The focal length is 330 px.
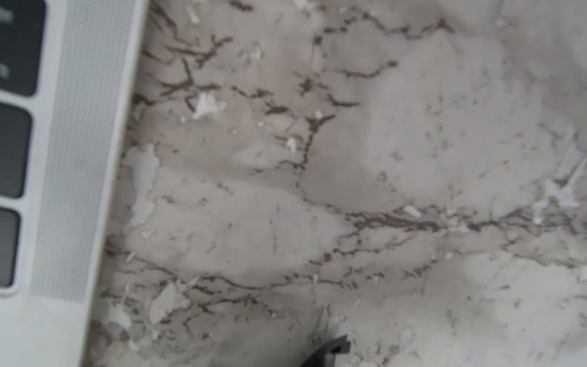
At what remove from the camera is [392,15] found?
8.2 centimetres

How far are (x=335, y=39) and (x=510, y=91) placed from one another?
0.055 meters

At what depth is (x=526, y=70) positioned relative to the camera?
0.098 m

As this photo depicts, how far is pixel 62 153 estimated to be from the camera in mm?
59

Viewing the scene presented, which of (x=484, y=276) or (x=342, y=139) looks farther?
(x=484, y=276)

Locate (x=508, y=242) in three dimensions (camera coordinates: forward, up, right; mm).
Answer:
(112, -18, 70)

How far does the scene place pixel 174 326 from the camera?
0.269ft

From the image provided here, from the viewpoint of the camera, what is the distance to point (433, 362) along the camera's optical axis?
116 millimetres

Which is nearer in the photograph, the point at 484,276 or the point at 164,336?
the point at 164,336

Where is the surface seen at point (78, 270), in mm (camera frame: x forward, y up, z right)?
(64, -17, -45)

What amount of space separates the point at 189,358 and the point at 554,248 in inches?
4.95

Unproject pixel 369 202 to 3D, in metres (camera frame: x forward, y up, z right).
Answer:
(0.092, -0.005, 0.021)

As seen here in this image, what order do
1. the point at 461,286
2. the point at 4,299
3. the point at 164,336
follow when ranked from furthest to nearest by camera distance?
the point at 461,286 > the point at 164,336 > the point at 4,299

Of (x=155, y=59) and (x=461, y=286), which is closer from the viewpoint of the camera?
(x=155, y=59)

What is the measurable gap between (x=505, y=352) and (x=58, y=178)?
15.4 cm

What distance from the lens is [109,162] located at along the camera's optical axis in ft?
0.203

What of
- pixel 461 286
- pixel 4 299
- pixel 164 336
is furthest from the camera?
pixel 461 286

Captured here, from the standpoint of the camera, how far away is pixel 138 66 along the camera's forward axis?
0.220 feet

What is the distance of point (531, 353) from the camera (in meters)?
0.131

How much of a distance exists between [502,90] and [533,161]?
0.026 meters

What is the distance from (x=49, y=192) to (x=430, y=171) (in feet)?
0.307

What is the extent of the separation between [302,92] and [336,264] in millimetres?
45

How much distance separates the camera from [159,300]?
79 millimetres
